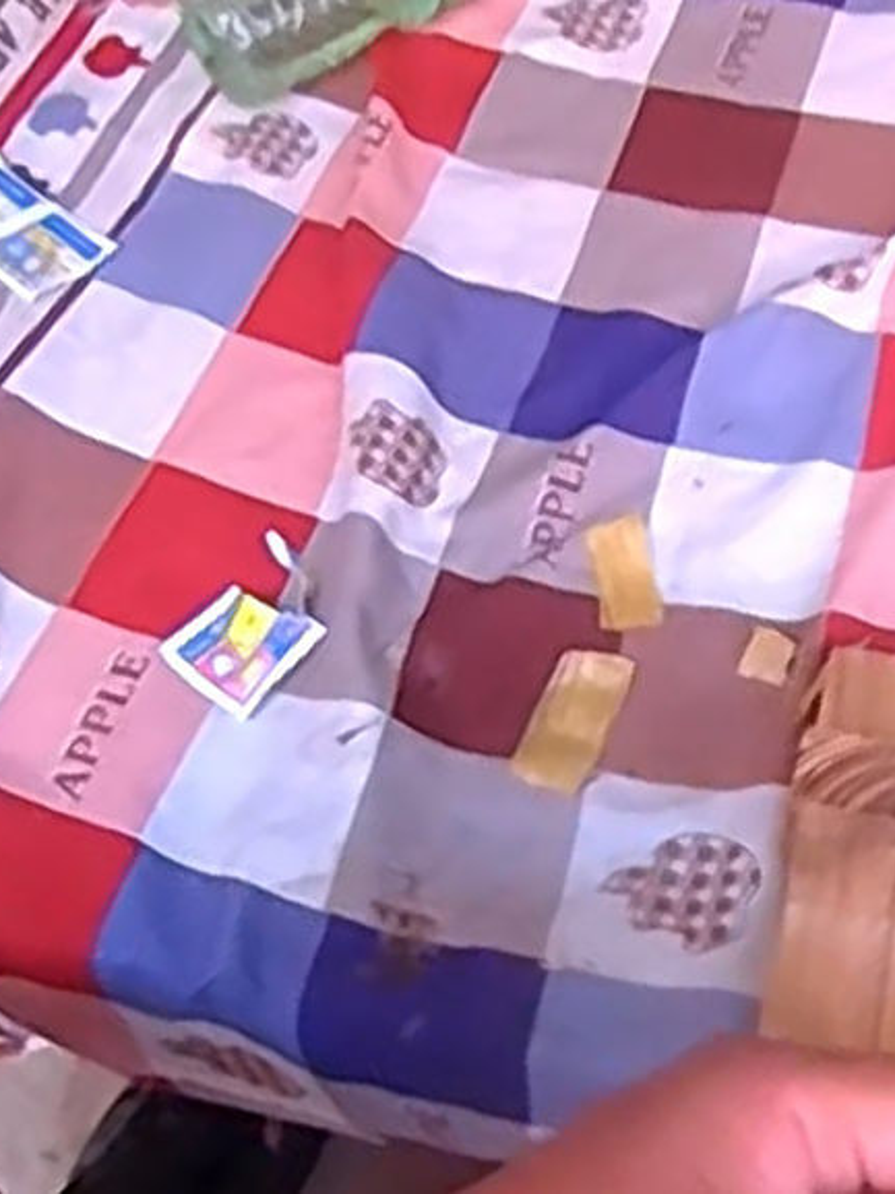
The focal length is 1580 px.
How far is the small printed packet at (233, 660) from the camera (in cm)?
58.9
